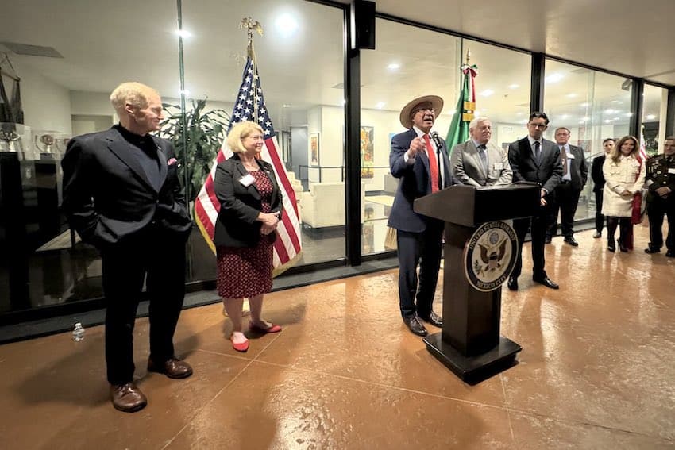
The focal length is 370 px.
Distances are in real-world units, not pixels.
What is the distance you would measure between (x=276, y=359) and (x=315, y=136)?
2552mm

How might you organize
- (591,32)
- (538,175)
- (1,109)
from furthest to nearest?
(591,32) > (538,175) > (1,109)

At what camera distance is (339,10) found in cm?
374

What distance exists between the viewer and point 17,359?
224 cm

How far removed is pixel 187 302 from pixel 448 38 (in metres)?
4.18

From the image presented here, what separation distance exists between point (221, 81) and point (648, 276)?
4592 millimetres

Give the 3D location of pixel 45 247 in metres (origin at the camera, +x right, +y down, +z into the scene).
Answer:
(-2.30, 0.17, 2.90)

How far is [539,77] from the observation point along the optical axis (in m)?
5.24

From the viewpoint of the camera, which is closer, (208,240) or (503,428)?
(503,428)

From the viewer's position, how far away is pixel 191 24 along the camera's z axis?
3.31 meters

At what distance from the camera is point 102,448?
4.99 feet

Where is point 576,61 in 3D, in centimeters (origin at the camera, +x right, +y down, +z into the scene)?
(373, -255, 573)

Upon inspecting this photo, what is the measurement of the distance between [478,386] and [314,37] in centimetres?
363

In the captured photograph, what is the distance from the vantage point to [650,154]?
8594mm

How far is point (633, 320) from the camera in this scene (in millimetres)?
2693

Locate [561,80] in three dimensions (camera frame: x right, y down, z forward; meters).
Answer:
(3.92, -2.53, 6.44)

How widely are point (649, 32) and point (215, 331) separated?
602cm

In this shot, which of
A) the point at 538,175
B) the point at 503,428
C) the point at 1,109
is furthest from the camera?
the point at 538,175

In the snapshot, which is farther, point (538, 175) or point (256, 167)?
point (538, 175)

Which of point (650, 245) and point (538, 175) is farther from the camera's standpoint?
point (650, 245)

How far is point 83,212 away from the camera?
163 centimetres

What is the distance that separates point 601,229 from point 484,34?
3435 mm

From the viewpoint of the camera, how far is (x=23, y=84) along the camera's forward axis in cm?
268
